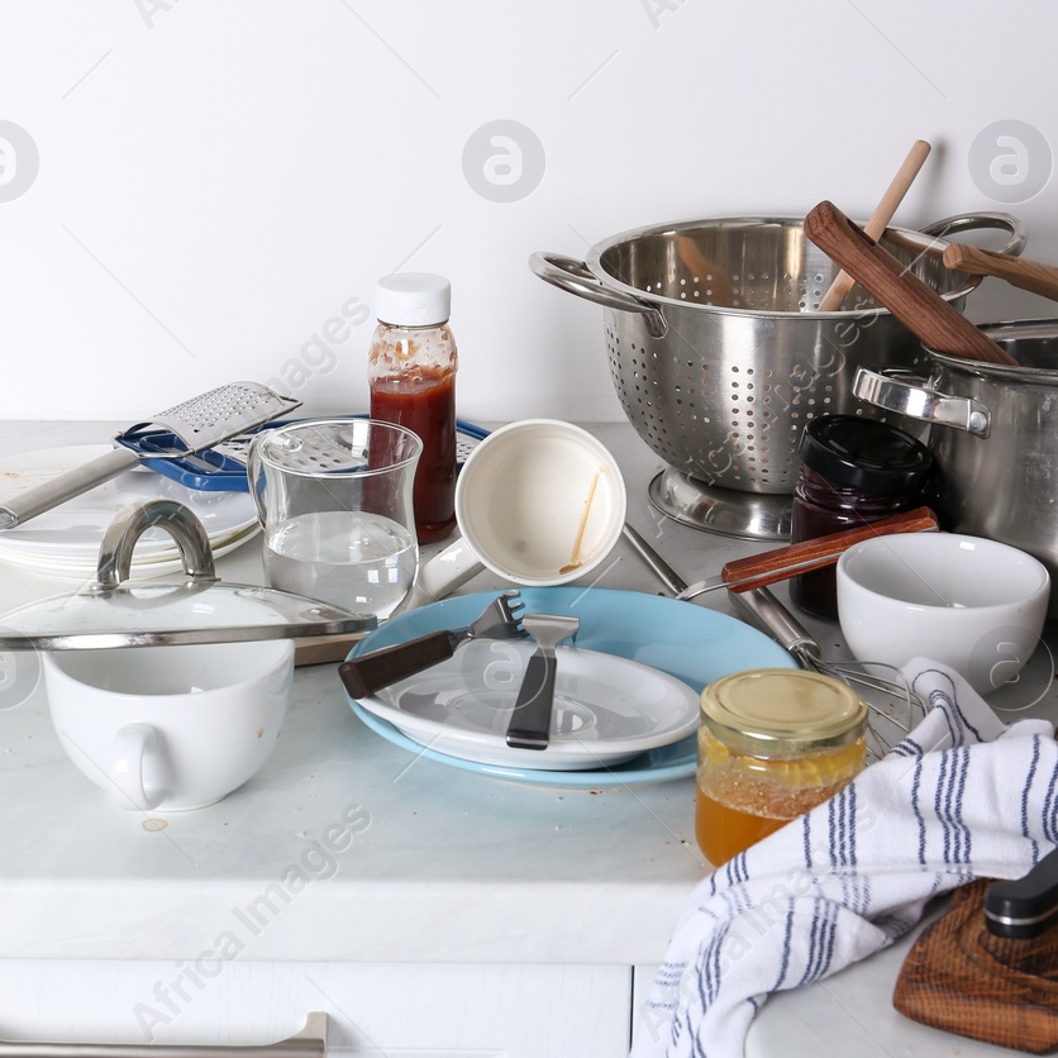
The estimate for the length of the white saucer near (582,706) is 0.172 m.
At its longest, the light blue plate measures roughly 0.238 m.
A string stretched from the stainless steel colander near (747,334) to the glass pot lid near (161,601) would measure 0.398 m.
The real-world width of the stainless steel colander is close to 0.256 m.
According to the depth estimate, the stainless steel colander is 1.237 m from the camera.
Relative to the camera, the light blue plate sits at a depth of 1.158 m.
